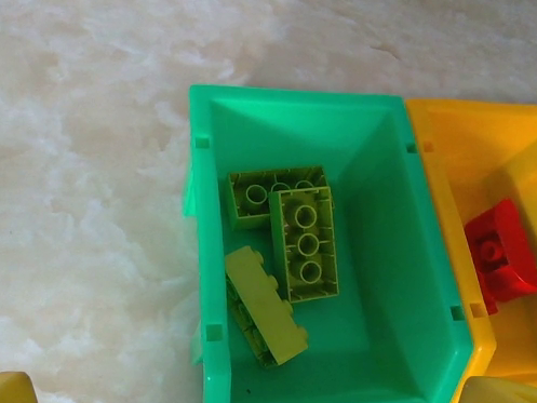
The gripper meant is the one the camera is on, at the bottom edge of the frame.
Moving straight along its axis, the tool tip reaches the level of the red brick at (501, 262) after 6.9 in.
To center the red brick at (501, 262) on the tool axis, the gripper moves 6.6 in right and 2.4 in down.
